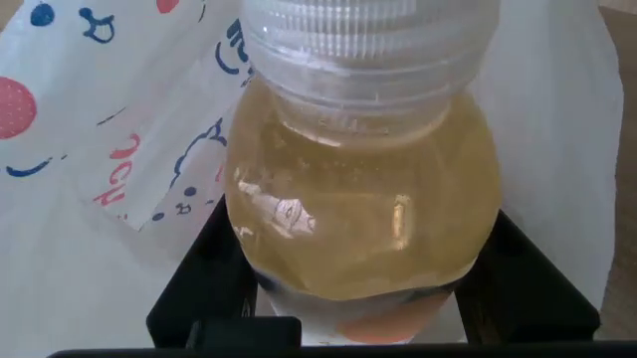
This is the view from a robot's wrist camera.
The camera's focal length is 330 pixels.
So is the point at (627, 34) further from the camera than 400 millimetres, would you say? nope
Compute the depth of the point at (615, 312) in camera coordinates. ~156 millimetres
